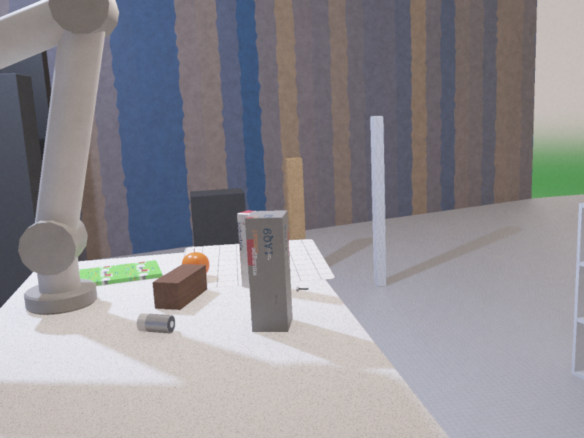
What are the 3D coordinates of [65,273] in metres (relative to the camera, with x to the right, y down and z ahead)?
(-0.463, 0.111, 1.254)

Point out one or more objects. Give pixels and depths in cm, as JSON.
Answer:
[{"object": "block", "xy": [179, 287], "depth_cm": 121.9}, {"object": "battery", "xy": [156, 323], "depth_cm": 109.1}, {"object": "box", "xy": [269, 271], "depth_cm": 106.2}, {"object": "book", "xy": [122, 273], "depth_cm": 147.5}]

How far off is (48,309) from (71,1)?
23.46 inches

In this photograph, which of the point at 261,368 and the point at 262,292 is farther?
the point at 262,292

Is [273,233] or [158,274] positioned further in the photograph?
[158,274]

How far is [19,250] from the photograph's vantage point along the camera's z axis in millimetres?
1210

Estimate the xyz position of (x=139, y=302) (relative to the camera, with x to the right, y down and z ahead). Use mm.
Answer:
(-318, 175, 1283)

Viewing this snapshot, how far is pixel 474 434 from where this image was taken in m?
2.115

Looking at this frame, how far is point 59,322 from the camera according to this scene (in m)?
1.187

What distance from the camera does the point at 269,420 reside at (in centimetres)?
78.6

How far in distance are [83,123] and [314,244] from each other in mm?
736

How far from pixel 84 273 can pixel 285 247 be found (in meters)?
0.653

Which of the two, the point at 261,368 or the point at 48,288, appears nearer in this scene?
the point at 261,368

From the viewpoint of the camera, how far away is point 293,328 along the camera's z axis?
1.096 meters

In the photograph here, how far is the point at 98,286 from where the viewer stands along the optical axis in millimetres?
1412

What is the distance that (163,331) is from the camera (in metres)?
1.091

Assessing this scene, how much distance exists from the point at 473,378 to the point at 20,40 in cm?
210.8

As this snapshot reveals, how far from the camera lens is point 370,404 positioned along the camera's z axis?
815mm
